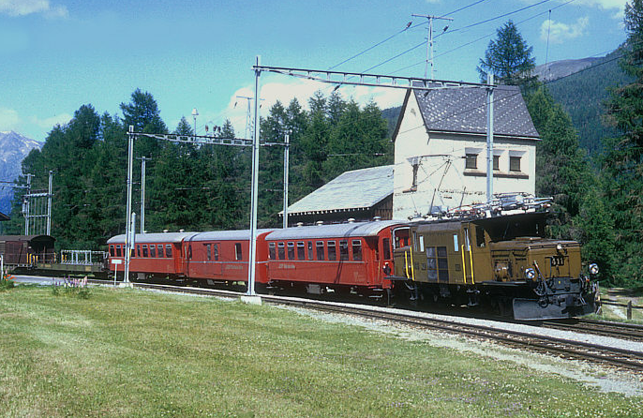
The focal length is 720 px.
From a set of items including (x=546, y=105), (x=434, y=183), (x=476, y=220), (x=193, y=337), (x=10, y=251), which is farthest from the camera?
(x=546, y=105)

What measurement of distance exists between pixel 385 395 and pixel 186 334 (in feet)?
25.6

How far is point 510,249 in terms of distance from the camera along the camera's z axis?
20034mm

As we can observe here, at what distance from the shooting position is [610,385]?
1159 centimetres

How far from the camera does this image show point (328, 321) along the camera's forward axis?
21.1 m

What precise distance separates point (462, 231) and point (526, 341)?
18.8 ft

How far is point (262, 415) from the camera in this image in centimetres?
882

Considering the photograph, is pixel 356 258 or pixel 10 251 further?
pixel 10 251

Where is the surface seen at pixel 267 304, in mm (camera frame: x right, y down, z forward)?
(-2085, 3684, 27887)

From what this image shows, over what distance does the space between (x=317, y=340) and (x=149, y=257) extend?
105 ft

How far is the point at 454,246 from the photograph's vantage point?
860 inches

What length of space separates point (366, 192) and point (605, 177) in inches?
613

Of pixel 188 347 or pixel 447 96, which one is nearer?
pixel 188 347

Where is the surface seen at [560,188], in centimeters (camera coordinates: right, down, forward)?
(2051, -173, 6115)

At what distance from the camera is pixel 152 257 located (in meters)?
46.3

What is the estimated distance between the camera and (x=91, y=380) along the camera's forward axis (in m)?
10.8

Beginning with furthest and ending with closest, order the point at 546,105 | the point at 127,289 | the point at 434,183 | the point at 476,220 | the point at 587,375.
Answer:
the point at 546,105
the point at 434,183
the point at 127,289
the point at 476,220
the point at 587,375

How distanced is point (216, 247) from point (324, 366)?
27.2 metres

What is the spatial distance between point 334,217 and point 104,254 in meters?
17.8

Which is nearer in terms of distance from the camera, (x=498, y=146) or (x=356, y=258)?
(x=356, y=258)

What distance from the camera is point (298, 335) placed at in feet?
57.4

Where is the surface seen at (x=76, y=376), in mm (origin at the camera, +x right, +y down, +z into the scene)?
(-3761, 2568, 11113)

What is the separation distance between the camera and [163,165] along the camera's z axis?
252 ft
